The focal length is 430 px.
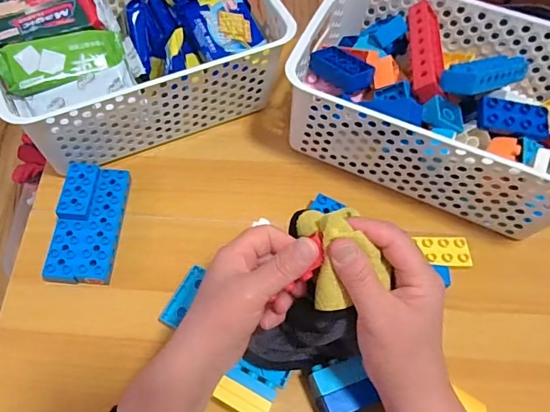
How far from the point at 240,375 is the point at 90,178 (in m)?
0.256

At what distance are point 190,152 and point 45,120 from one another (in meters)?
0.172

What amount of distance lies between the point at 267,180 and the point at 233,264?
192mm

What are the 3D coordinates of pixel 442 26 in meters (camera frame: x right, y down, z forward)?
(0.185, -0.204, 0.540)

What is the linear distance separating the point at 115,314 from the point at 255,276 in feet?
0.585

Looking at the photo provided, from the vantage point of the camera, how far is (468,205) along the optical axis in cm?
47.9

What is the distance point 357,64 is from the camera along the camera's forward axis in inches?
18.65

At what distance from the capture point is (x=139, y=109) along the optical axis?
1.430 feet

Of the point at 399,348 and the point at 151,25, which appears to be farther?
the point at 151,25

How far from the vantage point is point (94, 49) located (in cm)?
42.7

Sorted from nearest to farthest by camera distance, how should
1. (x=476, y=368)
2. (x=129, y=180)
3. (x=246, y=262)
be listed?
(x=246, y=262)
(x=476, y=368)
(x=129, y=180)

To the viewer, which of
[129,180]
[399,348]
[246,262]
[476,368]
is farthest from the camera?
[129,180]

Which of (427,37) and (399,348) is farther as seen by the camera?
(427,37)

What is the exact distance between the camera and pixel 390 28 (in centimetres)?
50.8

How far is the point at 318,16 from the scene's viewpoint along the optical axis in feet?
1.580

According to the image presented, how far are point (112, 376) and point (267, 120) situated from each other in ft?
1.127

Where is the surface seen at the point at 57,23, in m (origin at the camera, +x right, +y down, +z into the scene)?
(-0.228, -0.190, 0.427)

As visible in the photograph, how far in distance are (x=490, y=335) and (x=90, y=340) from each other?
380 mm

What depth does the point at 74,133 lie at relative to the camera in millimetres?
414

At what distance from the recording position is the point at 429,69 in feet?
1.478

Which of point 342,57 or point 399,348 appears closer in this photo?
point 399,348

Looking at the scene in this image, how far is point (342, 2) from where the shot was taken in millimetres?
534

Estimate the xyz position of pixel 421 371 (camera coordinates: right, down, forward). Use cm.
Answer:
(9.4, 11.1, 30.3)
